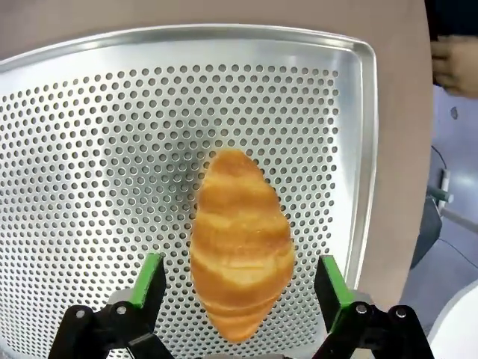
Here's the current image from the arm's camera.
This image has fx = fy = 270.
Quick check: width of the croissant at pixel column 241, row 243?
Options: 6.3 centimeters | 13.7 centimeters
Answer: 6.3 centimeters
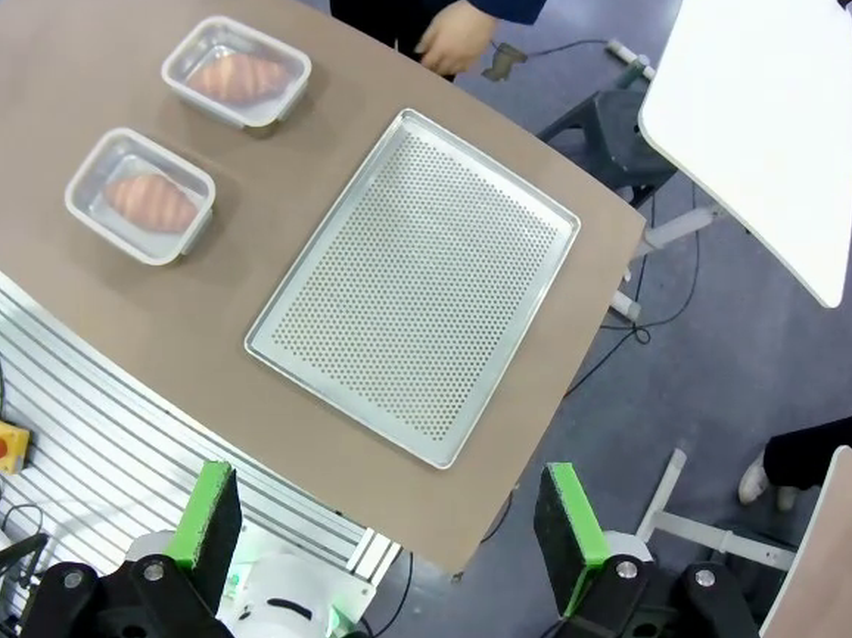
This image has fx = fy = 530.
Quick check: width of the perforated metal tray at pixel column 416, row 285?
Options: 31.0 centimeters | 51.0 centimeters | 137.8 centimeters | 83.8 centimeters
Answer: 31.0 centimeters
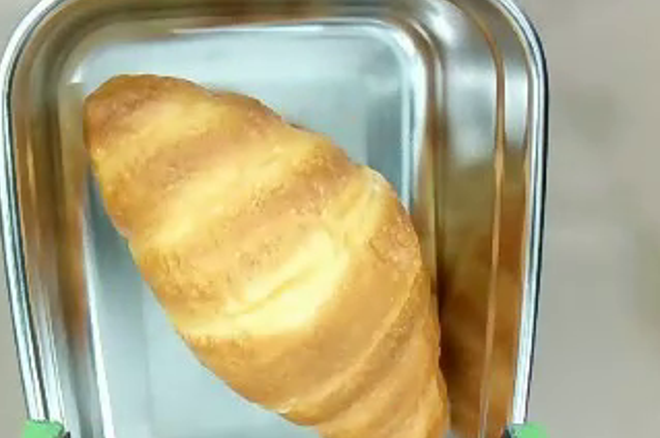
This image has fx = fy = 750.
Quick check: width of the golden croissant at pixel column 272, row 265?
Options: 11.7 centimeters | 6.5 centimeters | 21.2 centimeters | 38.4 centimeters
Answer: 6.5 centimeters
